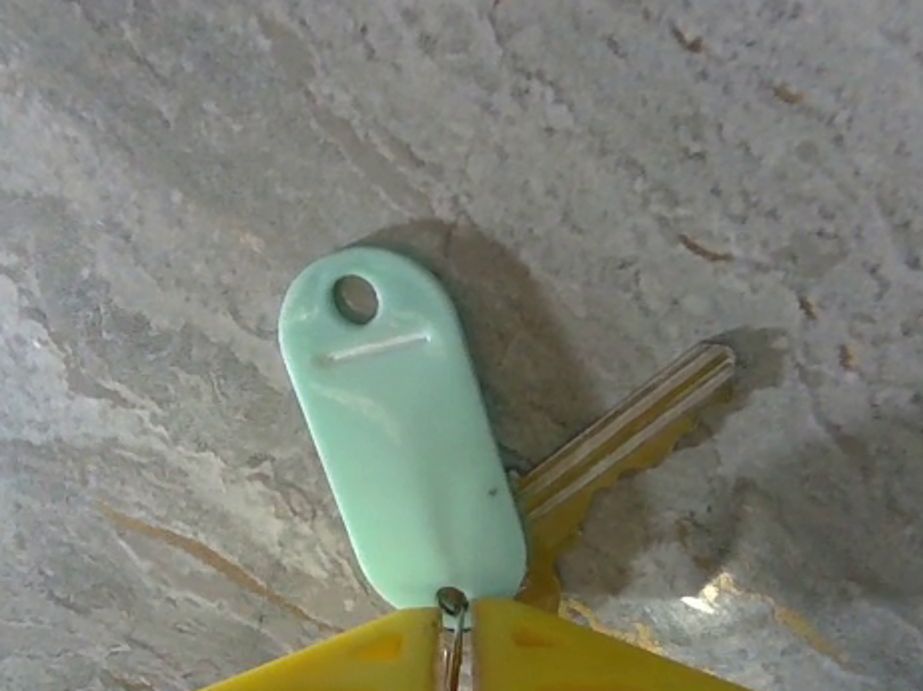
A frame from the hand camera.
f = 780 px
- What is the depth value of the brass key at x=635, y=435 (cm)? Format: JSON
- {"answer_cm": 8.9}
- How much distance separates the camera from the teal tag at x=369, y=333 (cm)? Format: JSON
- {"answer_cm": 8.9}
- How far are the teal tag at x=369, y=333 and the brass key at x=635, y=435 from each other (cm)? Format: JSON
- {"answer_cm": 3.2}
